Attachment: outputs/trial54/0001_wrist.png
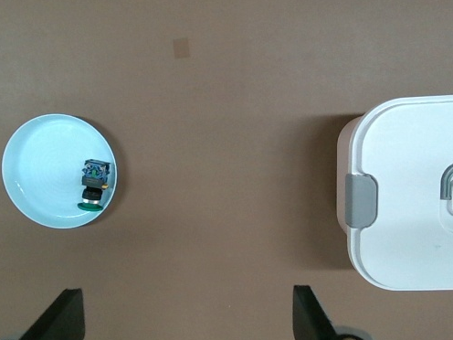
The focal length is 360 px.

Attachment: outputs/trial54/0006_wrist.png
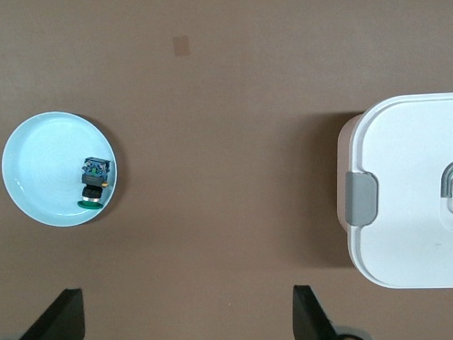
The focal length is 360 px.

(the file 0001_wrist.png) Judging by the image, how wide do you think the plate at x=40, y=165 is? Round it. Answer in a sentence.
To fit around the plate at x=40, y=165, the fingers should spread 18 centimetres.
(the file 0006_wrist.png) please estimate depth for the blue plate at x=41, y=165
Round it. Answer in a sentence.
The blue plate at x=41, y=165 lies at roughly 58 centimetres from the camera.
